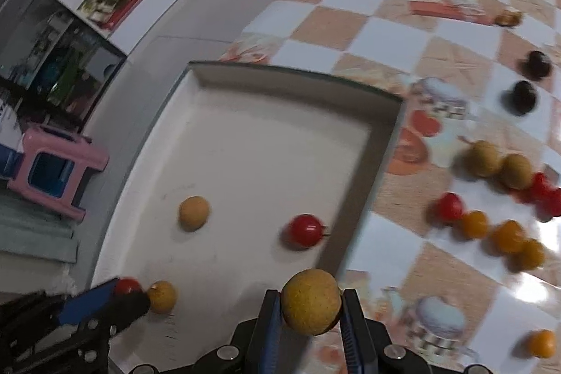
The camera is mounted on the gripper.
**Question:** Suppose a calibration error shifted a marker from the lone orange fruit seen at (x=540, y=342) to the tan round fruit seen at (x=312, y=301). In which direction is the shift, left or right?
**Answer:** Left

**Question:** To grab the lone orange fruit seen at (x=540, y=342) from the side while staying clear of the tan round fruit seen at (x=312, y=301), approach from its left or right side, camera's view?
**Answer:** Right

